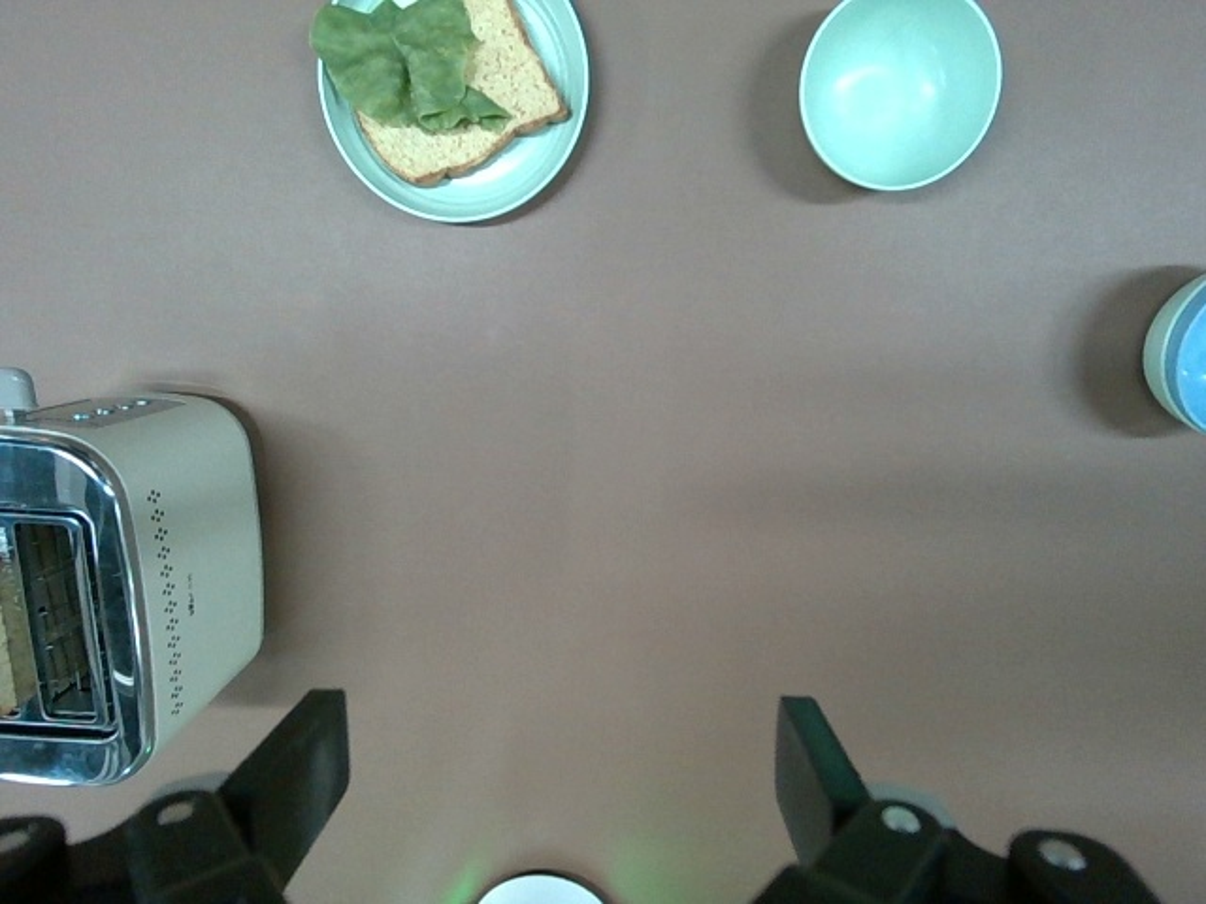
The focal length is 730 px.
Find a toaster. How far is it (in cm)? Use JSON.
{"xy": [132, 564], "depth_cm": 46.7}
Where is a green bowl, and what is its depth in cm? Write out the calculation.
Position in the image: (901, 74)
Endpoints: (799, 95), (999, 95)
Apparent span = 999 - 799 = 200 px
Actual span ≈ 13.6 cm
Distance = focal length * actual span / apparent span = 730 * 13.6 / 200 = 49.6 cm
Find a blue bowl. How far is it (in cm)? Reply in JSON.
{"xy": [1174, 349], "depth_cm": 52.2}
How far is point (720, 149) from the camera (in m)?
0.56
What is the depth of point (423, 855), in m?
0.71
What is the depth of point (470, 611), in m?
0.65
